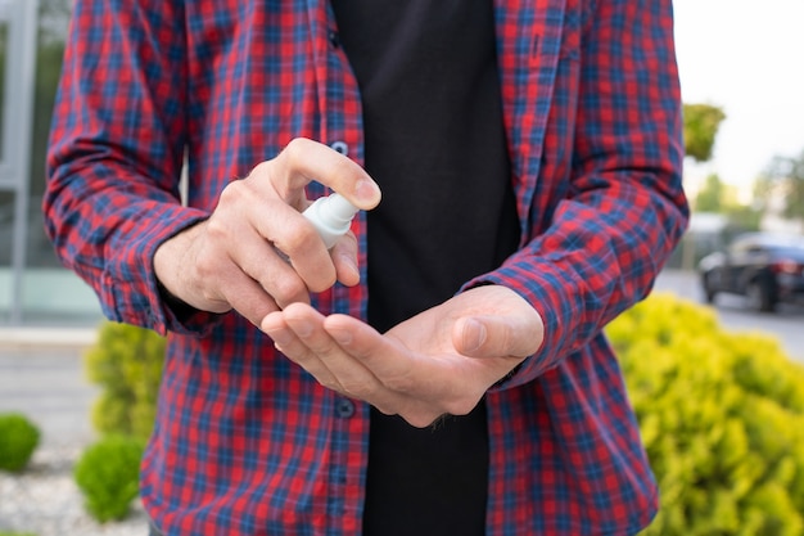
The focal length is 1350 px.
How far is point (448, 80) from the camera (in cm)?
111.2
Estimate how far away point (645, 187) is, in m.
1.137
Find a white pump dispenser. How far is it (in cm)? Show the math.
Pixel: (332, 217)
Edges: (326, 247), (338, 194)
Size in the image = √((338 − 326)² + (247 − 194)²) = 54 px
True size ≈ 3.4 cm
Distance from the camera = focal length × true size / size in the image = 1350 × 3.4 / 54 = 85.0 cm
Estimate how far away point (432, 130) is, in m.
1.106
